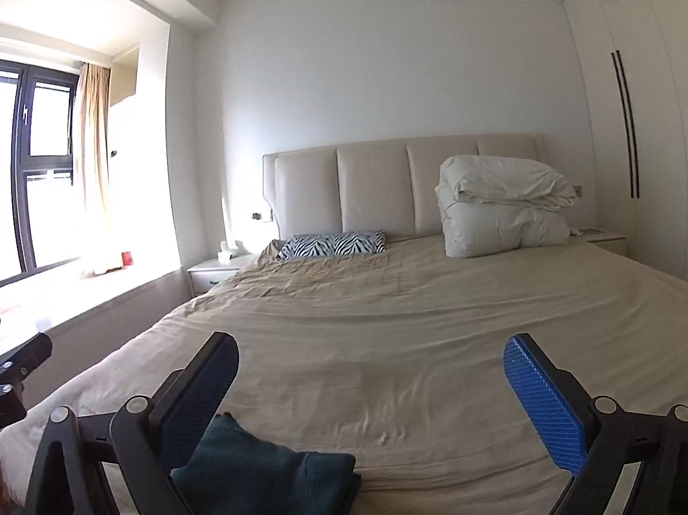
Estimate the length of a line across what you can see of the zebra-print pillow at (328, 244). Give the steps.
True span ~ 61.1 cm
Edge pixels: (280, 249), (384, 240)
Span in pixels = sqrt((384 - 280)**2 + (249 - 240)**2) = 104 px
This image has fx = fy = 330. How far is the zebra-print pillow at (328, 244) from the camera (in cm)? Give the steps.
Depth = focal length * true span / span in pixels = 330 * 61.1 / 104 = 193.9 cm
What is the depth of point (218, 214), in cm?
235.2
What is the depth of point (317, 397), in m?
0.552
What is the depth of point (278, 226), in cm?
215.9
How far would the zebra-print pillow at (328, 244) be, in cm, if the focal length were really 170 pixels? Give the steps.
Depth = focal length * true span / span in pixels = 170 * 61.1 / 104 = 99.9 cm
